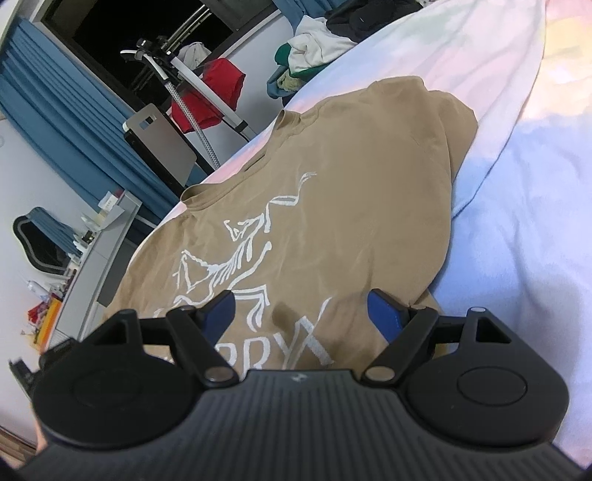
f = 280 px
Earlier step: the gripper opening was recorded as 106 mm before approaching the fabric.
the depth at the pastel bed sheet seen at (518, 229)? about 5.1 in
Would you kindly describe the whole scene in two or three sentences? A tan garment with white line art and lettering is spread over a pastel-coloured sheet, just beyond a black gripper with blue parts. Behind it are blue curtains, a white desk with various items on it, and a few pieces of clothing. The view is tilted, so the room appears at an angle.
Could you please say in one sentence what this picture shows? A tan shirt with a white printed design lies over a pastel sheet, with a black gripper in the foreground.
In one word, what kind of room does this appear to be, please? Bedroom
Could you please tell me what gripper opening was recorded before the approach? The recorded gripper opening was 106 mm.
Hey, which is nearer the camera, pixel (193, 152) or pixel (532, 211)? pixel (532, 211)
